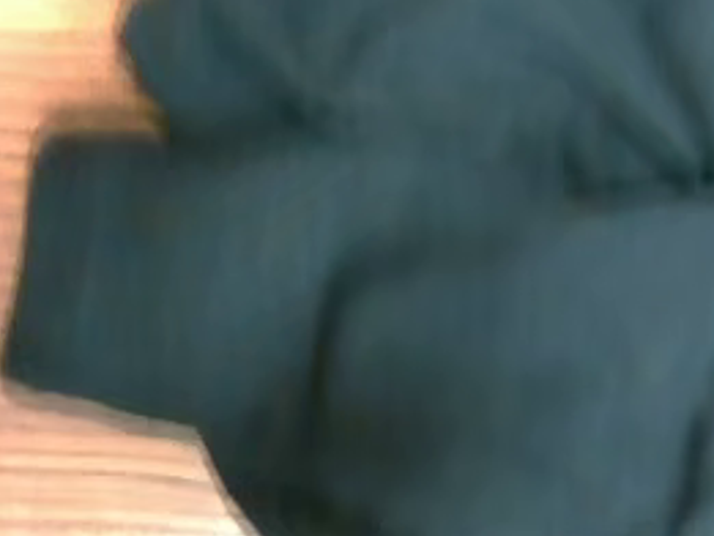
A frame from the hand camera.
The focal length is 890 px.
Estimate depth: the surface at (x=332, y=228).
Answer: It's 25.5 centimeters away.
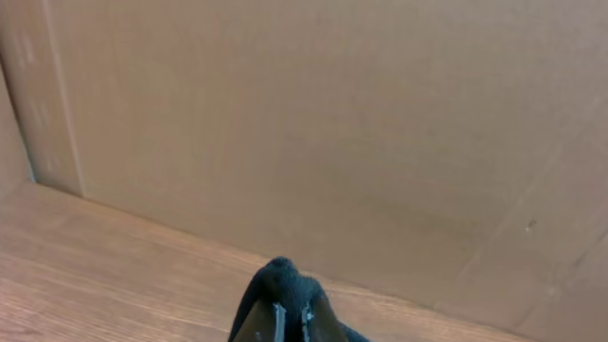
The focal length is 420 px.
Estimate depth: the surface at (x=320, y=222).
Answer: It's 67.3 centimeters away.
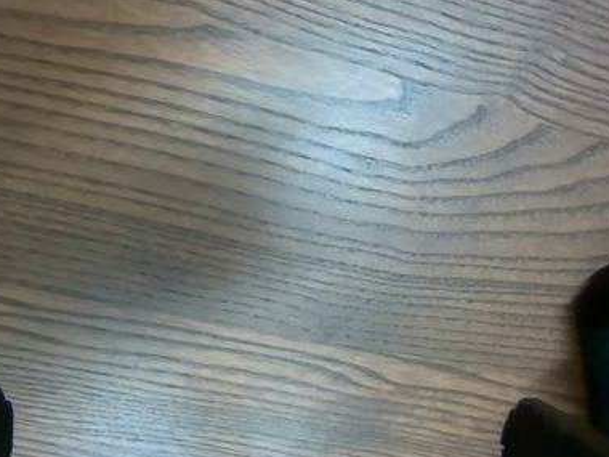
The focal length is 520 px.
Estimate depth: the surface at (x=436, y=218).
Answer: It's 23.8 centimeters away.
